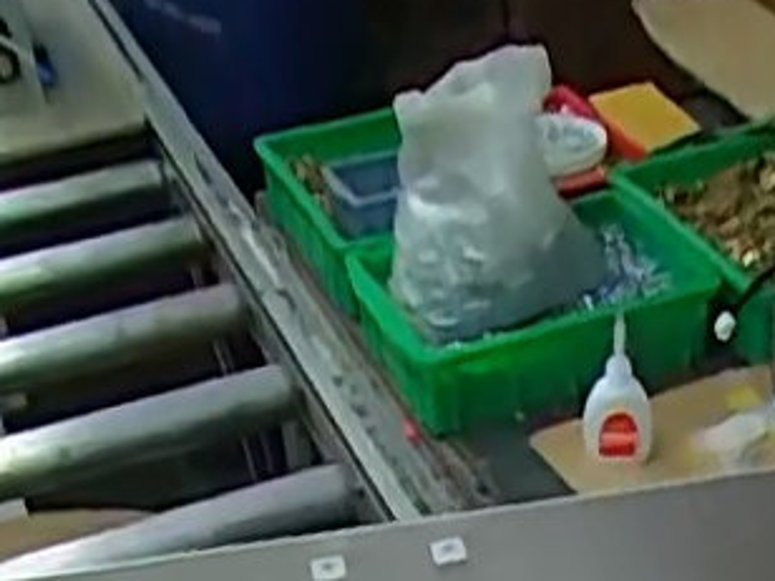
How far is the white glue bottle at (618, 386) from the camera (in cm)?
94.6
